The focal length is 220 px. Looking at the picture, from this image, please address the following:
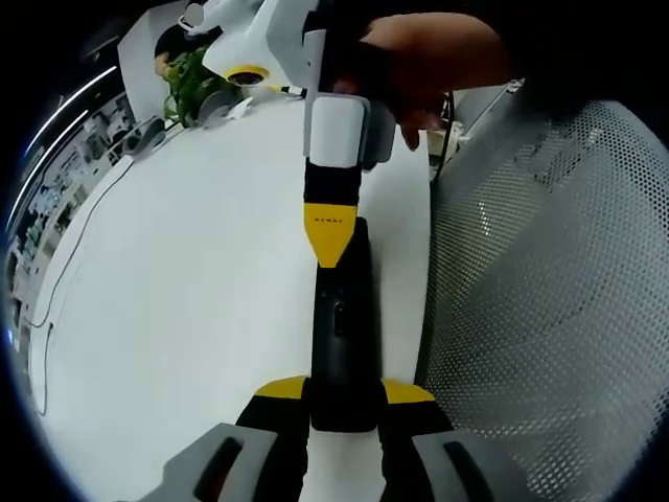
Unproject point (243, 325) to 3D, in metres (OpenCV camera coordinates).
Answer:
(-0.072, 0.042, 0.141)

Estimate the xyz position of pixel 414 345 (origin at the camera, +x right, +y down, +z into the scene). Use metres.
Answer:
(0.045, 0.052, 0.133)

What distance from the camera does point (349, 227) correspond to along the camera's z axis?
0.111m

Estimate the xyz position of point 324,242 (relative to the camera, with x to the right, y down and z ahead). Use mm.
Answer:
(-11, -13, 117)

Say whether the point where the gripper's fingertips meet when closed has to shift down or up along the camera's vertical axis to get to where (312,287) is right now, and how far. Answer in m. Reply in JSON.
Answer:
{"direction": "up", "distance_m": 0.036}

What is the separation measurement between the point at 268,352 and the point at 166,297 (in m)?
0.116

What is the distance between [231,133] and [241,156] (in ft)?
0.454

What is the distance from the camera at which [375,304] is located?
14.9 cm

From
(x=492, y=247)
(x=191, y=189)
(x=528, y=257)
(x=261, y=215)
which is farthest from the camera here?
(x=191, y=189)

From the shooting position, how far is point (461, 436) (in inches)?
2.09

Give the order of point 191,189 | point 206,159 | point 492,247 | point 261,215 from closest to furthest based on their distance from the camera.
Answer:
point 492,247
point 261,215
point 191,189
point 206,159

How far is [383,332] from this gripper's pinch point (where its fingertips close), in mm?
32

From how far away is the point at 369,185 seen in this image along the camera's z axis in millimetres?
215

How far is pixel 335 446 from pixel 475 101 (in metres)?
1.157

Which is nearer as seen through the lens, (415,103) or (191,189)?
(415,103)

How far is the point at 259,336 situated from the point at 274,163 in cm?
20.9

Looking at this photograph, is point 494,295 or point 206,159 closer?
point 494,295

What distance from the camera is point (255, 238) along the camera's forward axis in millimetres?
181

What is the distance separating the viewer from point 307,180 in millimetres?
97

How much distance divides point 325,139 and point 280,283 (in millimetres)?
109

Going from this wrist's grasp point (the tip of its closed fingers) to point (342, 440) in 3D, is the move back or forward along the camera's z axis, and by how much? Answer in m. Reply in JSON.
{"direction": "back", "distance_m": 0.023}

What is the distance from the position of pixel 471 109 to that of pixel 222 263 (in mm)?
1081

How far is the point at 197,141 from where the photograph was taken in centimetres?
33.8

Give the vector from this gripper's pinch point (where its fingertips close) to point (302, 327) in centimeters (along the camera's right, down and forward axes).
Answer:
(-2.6, -1.0, 1.7)

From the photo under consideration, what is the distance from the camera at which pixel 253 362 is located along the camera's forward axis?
12.7cm

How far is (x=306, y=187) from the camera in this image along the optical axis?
9.9 cm

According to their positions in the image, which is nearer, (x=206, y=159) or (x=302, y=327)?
(x=302, y=327)
